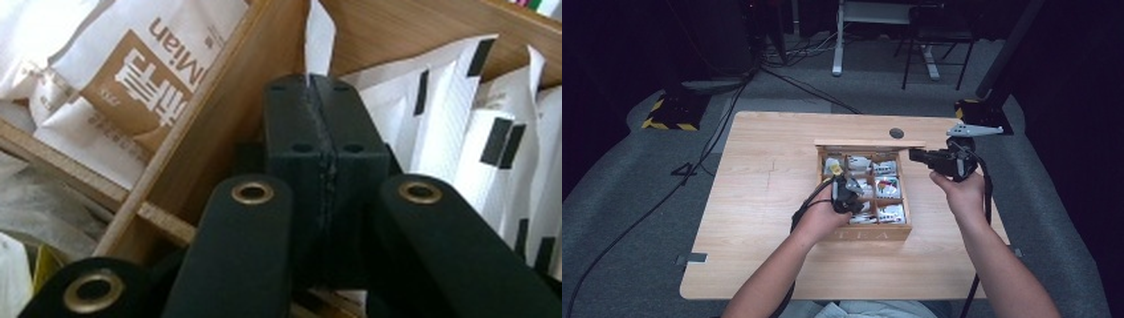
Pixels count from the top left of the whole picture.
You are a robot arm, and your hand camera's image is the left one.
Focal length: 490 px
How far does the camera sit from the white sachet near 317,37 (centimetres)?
roughly 11.4 centimetres
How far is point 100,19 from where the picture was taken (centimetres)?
roughly 10.2 centimetres
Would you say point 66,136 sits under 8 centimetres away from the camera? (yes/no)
no
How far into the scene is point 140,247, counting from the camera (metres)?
roughly 0.088 metres
